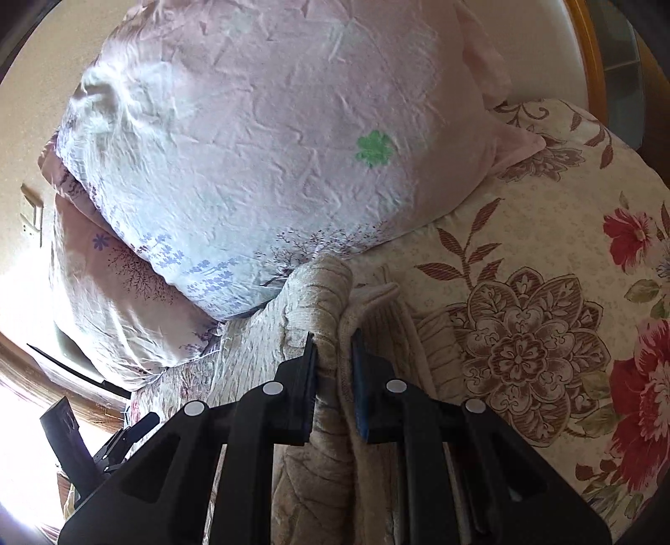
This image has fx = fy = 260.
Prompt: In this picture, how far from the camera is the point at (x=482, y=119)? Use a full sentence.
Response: Measured from the camera, the point at (x=482, y=119) is 160 millimetres away.

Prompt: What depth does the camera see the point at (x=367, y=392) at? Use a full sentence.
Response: The point at (x=367, y=392) is at a depth of 75 millimetres.

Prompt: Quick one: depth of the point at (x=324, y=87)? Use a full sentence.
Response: The point at (x=324, y=87) sits 111 millimetres from the camera.

